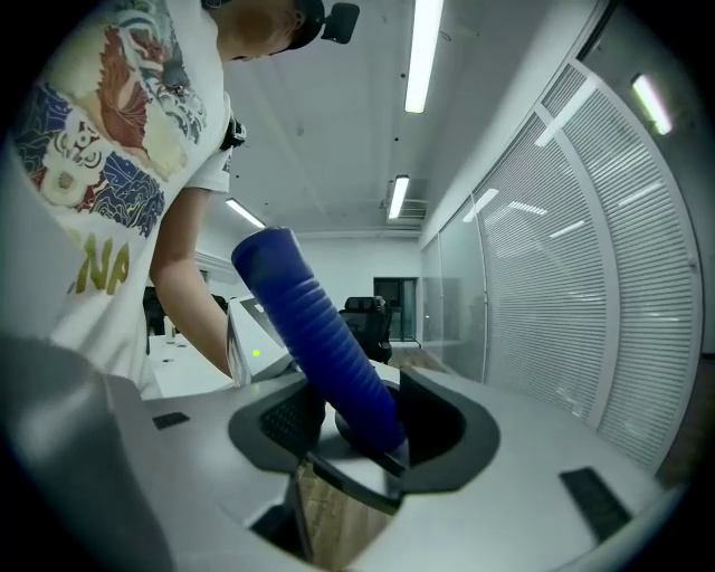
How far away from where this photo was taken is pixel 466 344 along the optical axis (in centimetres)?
196.1

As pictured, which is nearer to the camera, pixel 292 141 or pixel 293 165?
pixel 292 141

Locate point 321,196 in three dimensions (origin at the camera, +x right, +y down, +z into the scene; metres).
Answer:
(-0.945, -2.146, 3.720)

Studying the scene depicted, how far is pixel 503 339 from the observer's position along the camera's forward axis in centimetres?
127.8

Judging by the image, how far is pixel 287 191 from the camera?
338.4cm

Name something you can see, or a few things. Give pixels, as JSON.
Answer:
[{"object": "handle", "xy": [323, 348]}]

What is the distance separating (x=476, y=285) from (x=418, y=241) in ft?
9.74

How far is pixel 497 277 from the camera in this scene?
4.617ft

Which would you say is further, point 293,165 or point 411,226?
point 411,226

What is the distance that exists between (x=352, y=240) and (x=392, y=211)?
1.69 m

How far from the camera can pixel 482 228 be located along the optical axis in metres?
1.63

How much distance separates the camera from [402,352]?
147.50 inches

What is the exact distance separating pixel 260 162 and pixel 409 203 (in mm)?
3321

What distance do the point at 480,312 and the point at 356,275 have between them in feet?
10.75

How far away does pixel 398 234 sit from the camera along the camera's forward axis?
421.2cm

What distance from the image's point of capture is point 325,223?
15.242 feet

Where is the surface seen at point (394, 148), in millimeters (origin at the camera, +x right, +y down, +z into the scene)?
(616, -2466, 2504)

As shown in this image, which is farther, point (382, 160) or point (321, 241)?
point (321, 241)
